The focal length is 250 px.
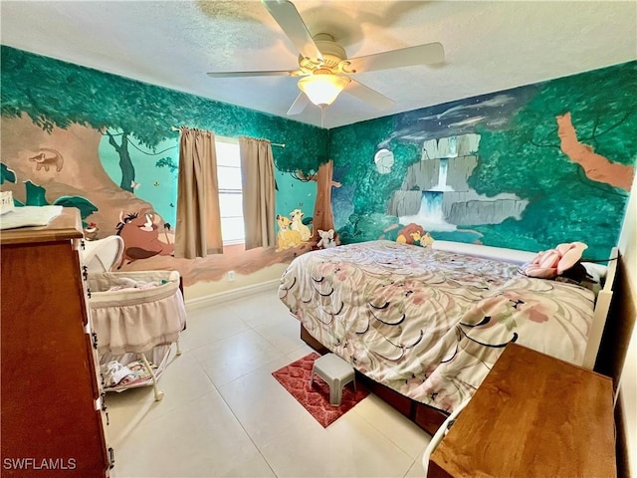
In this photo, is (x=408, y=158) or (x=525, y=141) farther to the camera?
(x=408, y=158)

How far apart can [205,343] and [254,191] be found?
70.4 inches

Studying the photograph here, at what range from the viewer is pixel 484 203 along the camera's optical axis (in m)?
2.56

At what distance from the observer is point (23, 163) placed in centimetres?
198

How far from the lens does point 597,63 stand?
1.87 metres

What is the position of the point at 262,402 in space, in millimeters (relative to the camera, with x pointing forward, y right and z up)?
(1701, -377, -1098)

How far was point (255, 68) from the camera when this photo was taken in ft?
6.68

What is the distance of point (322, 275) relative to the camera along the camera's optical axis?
2.06 m

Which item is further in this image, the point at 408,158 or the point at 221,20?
the point at 408,158

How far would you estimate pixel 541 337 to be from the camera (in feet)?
3.73

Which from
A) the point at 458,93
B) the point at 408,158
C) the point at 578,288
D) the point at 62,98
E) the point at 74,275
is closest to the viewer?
the point at 74,275

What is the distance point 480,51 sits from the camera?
176cm

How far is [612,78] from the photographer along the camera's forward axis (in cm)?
190

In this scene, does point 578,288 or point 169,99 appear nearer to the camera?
point 578,288

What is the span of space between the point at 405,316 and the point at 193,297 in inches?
97.7

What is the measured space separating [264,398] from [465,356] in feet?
4.27

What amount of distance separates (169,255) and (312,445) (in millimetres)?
2295

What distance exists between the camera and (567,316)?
116cm

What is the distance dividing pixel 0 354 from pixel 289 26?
1580 millimetres

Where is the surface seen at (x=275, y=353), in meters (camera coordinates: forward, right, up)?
(2.23, -0.38, -1.00)

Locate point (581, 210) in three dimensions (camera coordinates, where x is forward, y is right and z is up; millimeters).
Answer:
(2084, 2162, 233)

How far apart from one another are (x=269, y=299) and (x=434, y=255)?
2090mm

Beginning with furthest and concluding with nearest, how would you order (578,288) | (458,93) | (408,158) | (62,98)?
(408,158), (458,93), (62,98), (578,288)
